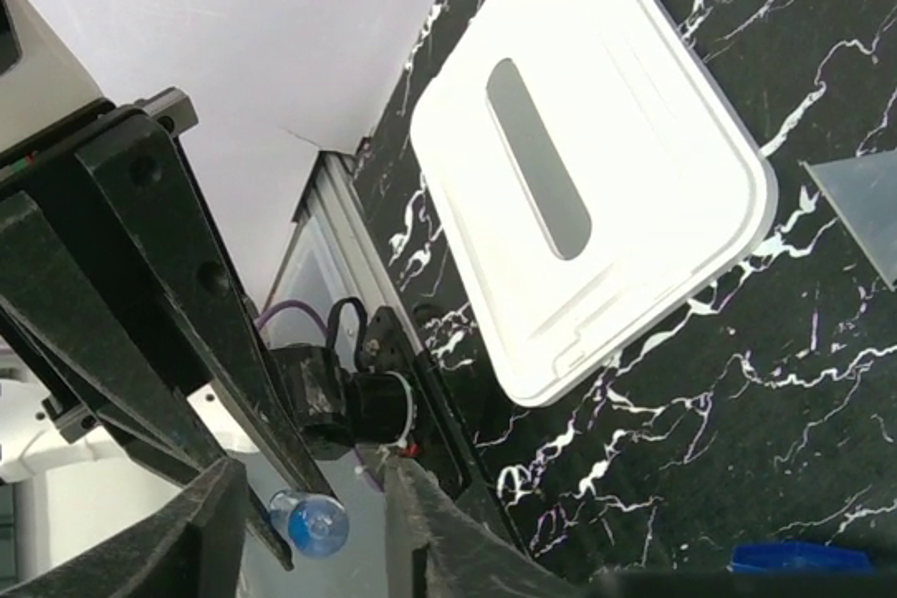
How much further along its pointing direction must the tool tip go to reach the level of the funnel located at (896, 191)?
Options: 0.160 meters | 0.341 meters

0.160 meters

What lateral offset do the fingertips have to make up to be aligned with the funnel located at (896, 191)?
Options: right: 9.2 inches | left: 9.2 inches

right: 9.2 inches

